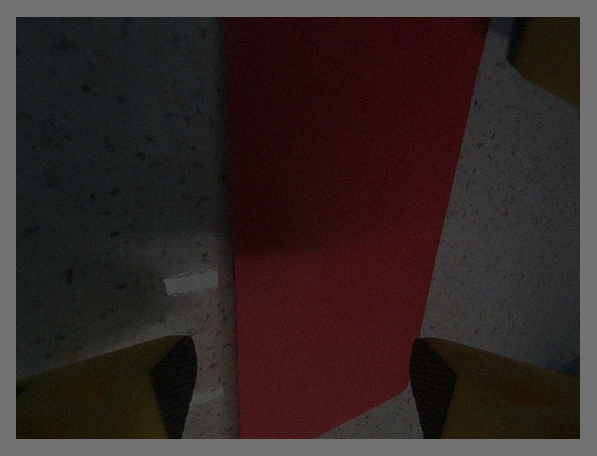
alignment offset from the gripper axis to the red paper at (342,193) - 1.4 cm to the right; 2.8 cm up
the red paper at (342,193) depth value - 12.2 cm
